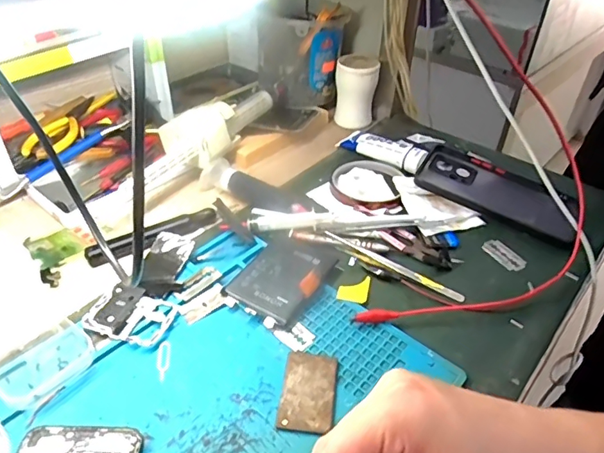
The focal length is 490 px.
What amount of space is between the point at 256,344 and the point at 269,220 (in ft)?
0.446

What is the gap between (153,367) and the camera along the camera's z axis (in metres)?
0.358

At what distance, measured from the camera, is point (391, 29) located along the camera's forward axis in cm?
55.1

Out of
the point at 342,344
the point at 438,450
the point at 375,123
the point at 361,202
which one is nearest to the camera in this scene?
the point at 438,450

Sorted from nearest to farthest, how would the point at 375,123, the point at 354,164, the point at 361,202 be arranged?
the point at 361,202 < the point at 354,164 < the point at 375,123

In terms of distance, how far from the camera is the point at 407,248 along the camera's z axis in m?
0.464

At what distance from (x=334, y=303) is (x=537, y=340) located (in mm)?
160

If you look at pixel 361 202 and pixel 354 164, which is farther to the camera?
pixel 354 164

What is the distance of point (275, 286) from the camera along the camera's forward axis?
413 mm

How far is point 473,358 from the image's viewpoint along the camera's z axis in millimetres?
369

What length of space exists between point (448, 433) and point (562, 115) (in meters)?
1.959

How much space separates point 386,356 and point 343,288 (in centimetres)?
7.4

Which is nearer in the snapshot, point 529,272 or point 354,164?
point 529,272

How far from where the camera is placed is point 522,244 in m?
0.467

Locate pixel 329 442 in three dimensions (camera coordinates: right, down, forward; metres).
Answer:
(0.013, 0.099, 0.227)

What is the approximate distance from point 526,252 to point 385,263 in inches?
5.40

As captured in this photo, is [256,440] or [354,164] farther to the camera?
[354,164]

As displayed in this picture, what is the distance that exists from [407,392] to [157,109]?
0.493 metres

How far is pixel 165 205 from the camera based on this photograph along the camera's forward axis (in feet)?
1.745

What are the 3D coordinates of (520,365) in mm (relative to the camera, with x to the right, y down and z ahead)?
(161, 102, 363)

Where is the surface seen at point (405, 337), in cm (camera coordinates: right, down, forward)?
(8.0, 8.6, 38.2)

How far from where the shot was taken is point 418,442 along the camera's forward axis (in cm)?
21.5

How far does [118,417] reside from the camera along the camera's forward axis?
32.8 cm
